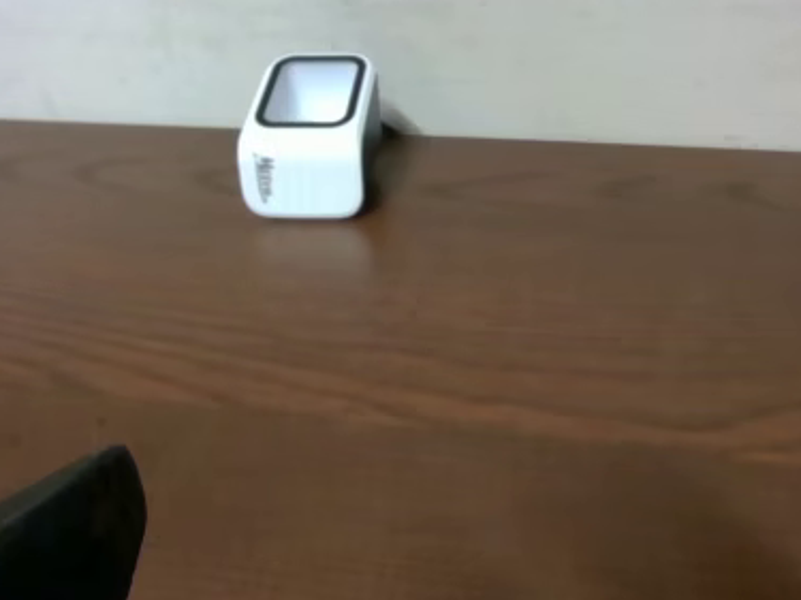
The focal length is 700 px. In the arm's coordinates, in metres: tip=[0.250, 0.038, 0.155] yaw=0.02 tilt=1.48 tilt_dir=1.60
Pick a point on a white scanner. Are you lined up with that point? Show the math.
White scanner: pixel (310, 124)
Going straight down, the gripper lands: below the image
Offset right in the image ~ -0.119 m
Offset up in the image ~ 0.382 m
Image right, in the arm's axes = (cos(yaw), sin(yaw)) = (cos(0.02), sin(0.02)) = (1.000, 0.020)
Image up, in the arm's axes = (-sin(yaw), cos(yaw)) = (-0.020, 1.000)
Move = offset right * image right + offset up * image up = -0.119 * (1.000, 0.020) + 0.382 * (-0.020, 1.000) = (-0.127, 0.380) m
Goal = tip + move = (0.250, 0.038) + (-0.127, 0.380) = (0.123, 0.418) m
Distance to move = sqrt((-0.127)**2 + 0.380**2) = 0.401 m
Lined up (within 0.02 m)? 0.401 >= 0.02, so no
